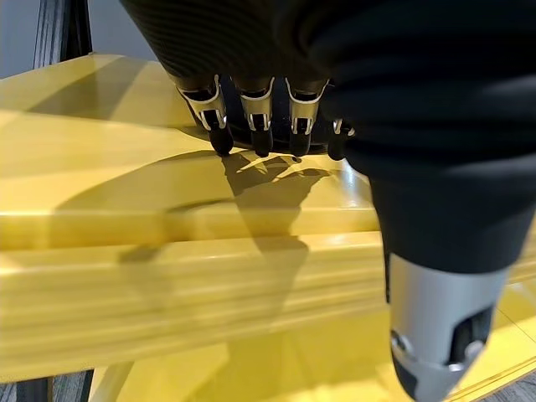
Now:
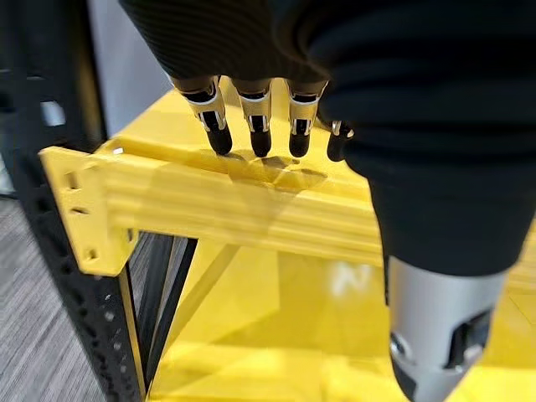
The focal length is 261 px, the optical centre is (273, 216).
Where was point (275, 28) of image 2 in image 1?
on the gripper
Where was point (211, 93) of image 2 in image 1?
on the gripper
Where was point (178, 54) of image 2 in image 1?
on the gripper
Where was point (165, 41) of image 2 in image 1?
on the gripper
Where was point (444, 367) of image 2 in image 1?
on the gripper
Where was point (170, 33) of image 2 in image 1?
on the gripper
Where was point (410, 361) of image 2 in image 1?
on the gripper
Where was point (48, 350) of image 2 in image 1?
out of view
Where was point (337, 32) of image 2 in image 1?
on the gripper
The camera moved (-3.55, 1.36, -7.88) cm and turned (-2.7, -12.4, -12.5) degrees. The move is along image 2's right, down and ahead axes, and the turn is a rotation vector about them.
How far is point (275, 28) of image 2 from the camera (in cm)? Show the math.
Same point in image 1: it moves with the camera, so can't triangulate
Estimated depth ≈ 5.7 cm
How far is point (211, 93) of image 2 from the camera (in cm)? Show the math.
Same point in image 1: it moves with the camera, so can't triangulate
Estimated depth ≈ 12.8 cm
